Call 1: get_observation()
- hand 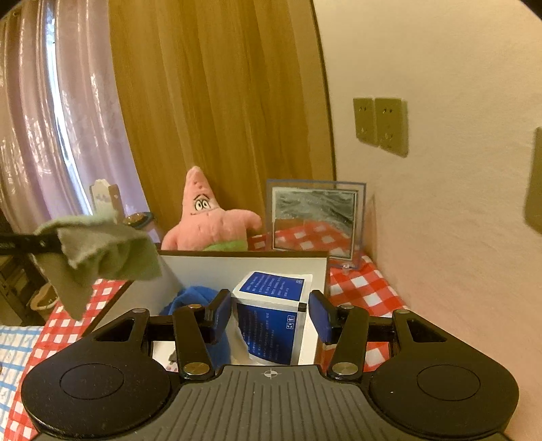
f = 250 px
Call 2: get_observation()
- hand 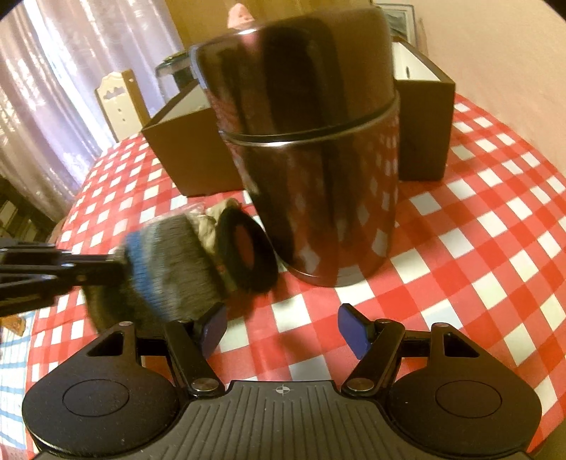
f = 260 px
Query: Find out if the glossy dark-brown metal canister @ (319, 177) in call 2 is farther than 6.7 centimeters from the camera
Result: Yes.
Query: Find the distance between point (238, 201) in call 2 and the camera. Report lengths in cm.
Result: 31.6
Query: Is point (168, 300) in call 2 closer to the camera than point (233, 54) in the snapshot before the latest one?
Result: Yes.
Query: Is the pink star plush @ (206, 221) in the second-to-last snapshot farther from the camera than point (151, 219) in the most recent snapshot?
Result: Yes.
